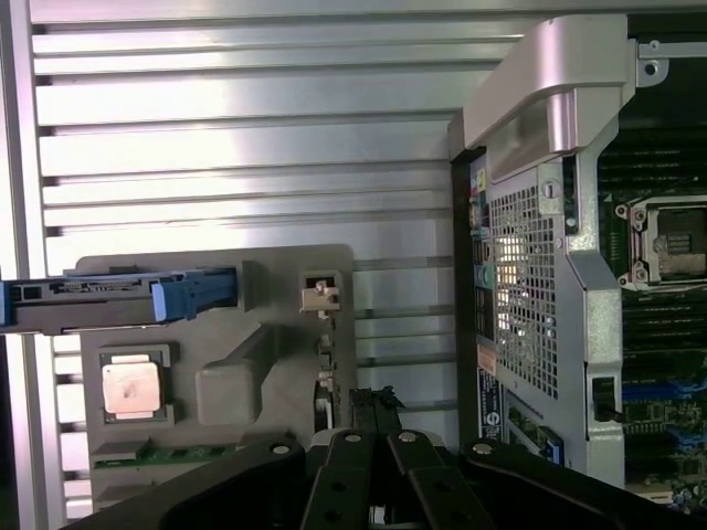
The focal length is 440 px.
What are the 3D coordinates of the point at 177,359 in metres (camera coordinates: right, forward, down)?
(-0.139, 0.343, 0.071)

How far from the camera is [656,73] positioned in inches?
7.46

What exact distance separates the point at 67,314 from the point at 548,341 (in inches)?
9.10

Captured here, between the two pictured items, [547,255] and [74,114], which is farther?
[74,114]

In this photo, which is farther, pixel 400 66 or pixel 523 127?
pixel 400 66

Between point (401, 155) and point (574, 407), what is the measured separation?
0.23 m

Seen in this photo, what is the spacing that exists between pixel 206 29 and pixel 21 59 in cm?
14.8

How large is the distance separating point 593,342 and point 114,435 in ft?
1.13

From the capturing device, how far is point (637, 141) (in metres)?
0.33

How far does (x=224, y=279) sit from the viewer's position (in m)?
0.29

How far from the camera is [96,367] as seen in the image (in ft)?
1.10

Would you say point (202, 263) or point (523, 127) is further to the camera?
point (202, 263)

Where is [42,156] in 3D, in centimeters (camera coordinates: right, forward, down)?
(-24.9, 34.6, -9.2)

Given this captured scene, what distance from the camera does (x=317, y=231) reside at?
1.154ft

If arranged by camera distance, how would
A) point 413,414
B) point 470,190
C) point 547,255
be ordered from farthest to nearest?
1. point 413,414
2. point 470,190
3. point 547,255

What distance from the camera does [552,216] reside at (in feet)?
0.69

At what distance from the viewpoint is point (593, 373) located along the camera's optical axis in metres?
0.19

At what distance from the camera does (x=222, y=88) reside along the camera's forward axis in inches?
13.58

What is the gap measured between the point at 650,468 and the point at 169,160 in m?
0.46

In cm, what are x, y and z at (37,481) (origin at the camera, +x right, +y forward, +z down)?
(-25.8, 35.2, 17.4)

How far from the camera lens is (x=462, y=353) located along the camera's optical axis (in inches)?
13.44

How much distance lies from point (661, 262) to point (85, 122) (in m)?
0.47

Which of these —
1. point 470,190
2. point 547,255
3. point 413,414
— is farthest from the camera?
point 413,414
